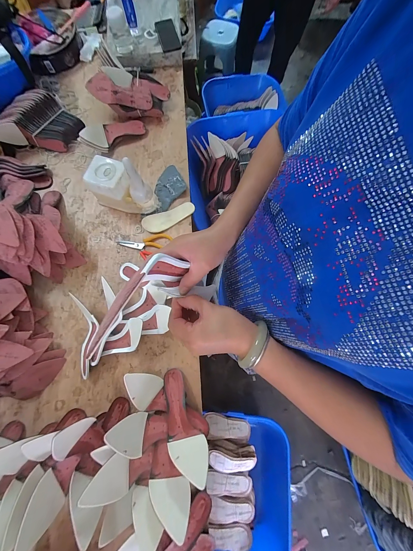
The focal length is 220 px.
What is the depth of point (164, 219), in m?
0.745
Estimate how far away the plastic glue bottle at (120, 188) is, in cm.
70.2
